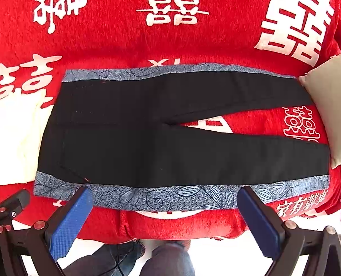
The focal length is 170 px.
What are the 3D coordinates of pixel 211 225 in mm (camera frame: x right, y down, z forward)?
(90, 192, 332)

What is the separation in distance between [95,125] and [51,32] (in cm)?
33.7

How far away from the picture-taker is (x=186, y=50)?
1.551 feet

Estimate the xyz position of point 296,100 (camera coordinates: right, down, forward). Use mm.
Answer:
(420, -124, 446)

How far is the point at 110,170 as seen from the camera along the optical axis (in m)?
0.32

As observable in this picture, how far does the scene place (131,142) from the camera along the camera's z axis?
1.133 ft

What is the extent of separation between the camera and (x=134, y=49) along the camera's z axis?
454 millimetres

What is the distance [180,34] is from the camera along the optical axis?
0.42m

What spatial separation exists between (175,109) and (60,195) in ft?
1.03

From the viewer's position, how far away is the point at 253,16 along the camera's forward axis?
1.164 ft

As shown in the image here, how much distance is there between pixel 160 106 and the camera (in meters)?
0.39

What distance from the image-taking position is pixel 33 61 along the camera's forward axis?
404 mm

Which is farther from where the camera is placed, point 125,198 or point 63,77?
point 63,77

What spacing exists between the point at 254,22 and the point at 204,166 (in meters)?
0.44

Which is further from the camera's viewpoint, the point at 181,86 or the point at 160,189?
the point at 181,86

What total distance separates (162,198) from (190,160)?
90 mm

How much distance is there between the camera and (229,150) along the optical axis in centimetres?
34.3

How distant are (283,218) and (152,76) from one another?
21.39 inches

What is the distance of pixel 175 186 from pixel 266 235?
0.25 m

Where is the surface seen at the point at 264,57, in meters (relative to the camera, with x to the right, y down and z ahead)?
(0.331, -0.280, 0.483)
